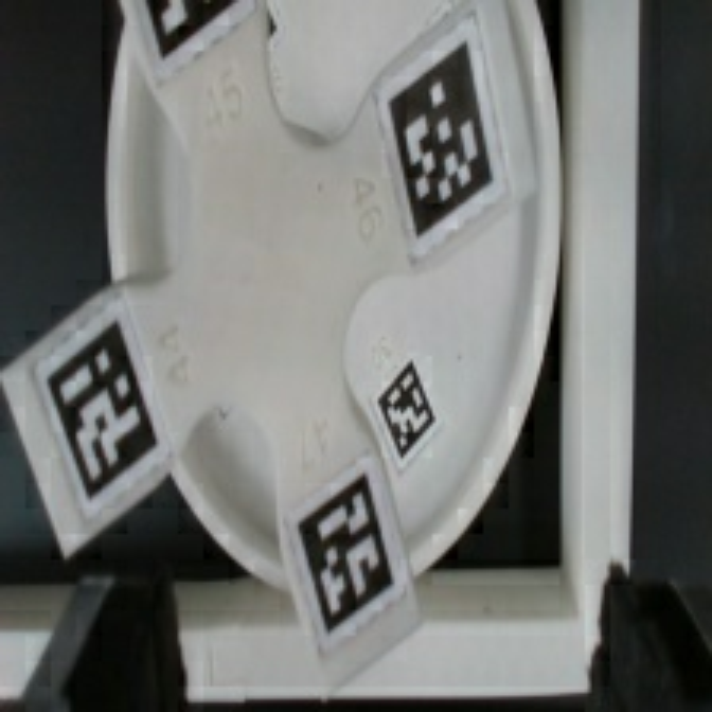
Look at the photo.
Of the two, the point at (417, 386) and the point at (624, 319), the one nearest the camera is the point at (624, 319).
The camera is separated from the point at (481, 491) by 23.2cm.
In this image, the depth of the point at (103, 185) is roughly 25.2cm.
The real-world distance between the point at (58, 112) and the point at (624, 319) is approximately 26.9cm.
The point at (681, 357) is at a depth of 23.3cm.
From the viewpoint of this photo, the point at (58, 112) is 25.1cm away.
